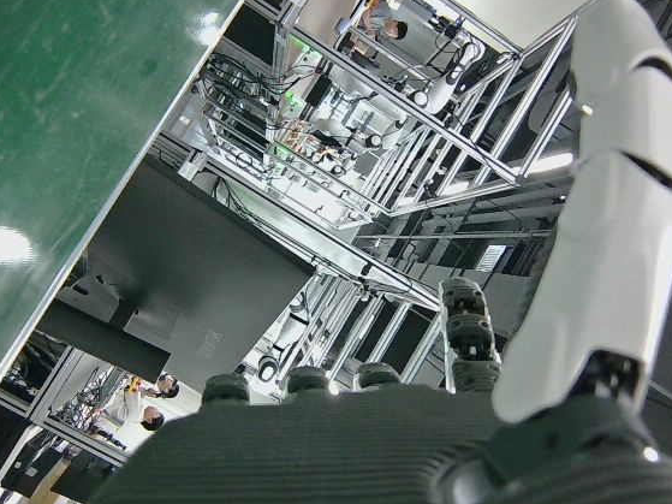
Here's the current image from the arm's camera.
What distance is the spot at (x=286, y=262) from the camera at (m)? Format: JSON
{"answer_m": 0.511}
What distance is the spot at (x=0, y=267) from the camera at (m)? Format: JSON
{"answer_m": 0.229}
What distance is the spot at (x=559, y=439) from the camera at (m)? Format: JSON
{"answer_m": 0.072}
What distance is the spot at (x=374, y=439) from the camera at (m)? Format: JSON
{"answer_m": 0.088}
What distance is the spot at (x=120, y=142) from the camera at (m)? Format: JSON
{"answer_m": 0.262}
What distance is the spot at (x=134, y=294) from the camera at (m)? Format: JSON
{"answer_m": 0.687}
